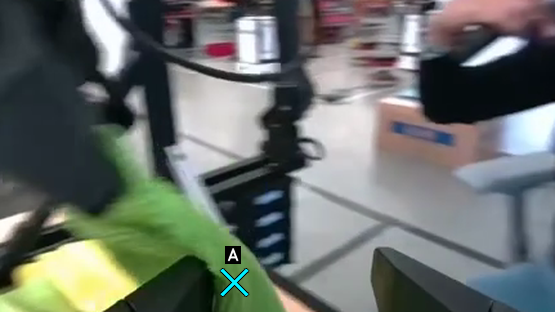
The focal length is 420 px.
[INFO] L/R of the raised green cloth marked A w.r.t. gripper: left
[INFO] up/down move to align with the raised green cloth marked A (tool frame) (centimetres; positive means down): 0.3
